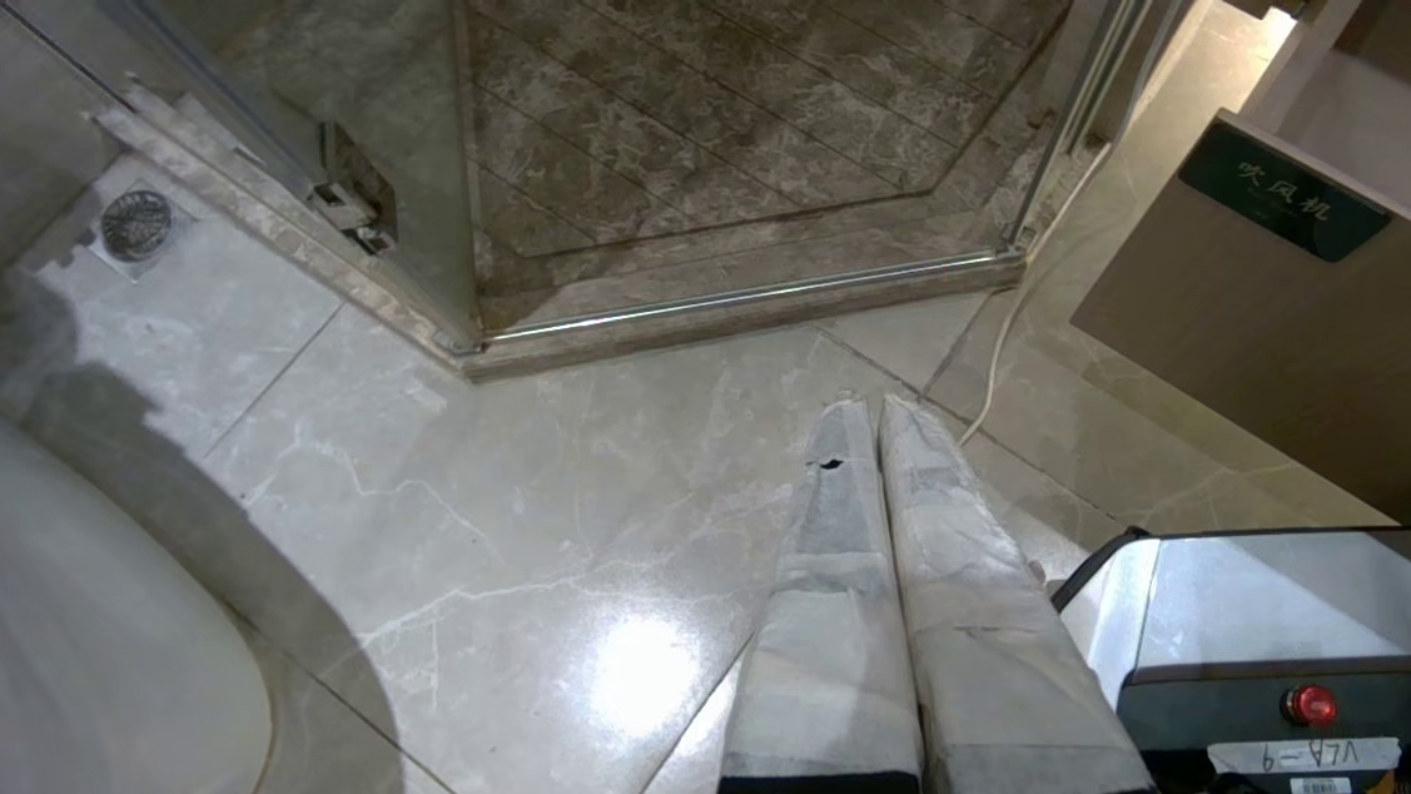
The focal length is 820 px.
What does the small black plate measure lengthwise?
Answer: 96 millimetres.
